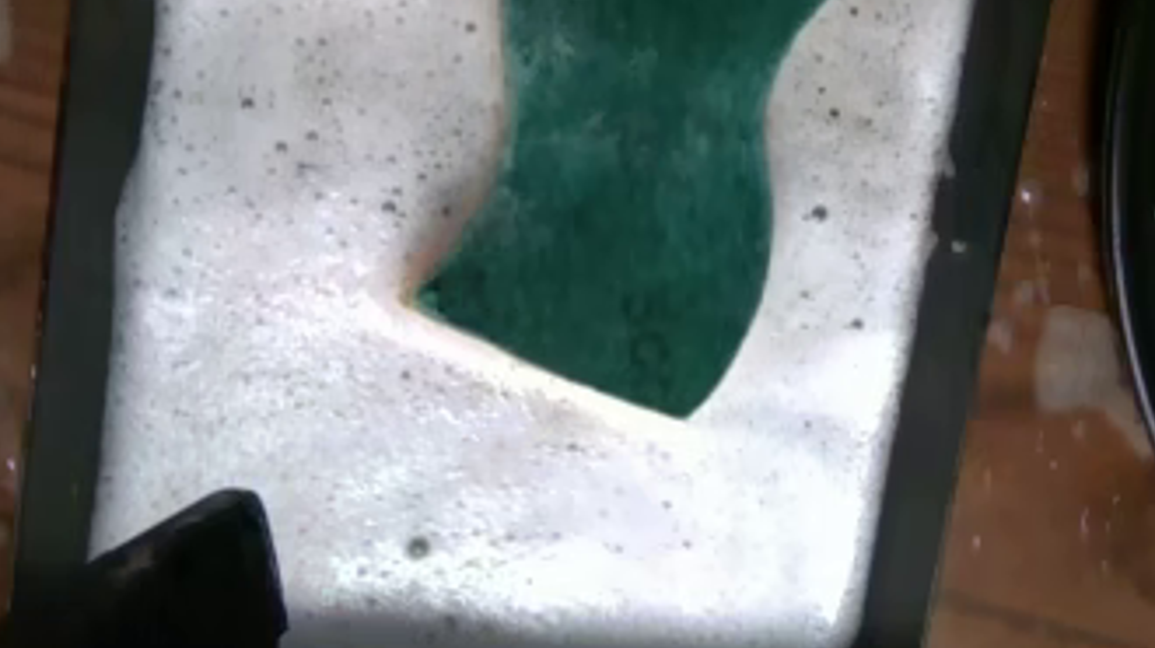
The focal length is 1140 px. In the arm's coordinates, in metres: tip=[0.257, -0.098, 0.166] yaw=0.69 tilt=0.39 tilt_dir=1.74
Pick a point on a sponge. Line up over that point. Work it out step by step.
Sponge: pixel (635, 124)
Spot straight below the gripper: (605, 234)
Offset right in the picture ≈ 0.007 m
Offset up in the picture ≈ 0.023 m
Picture right, in the arm's axes = (cos(yaw), sin(yaw)) = (cos(0.69), sin(0.69)) = (0.771, 0.637)
Picture up, in the arm's axes = (-sin(yaw), cos(yaw)) = (-0.637, 0.771)
Move = offset right × picture right + offset up × picture up = 0.007 × (0.771, 0.637) + 0.023 × (-0.637, 0.771) = (-0.009, 0.022) m
Target = tip + move = (0.257, -0.098) + (-0.009, 0.022) = (0.248, -0.076) m
Distance to move = √((-0.009)² + 0.022²) = 0.024 m
Lined up before the move (within 0.02 m)? 0.024 ≥ 0.02, so no
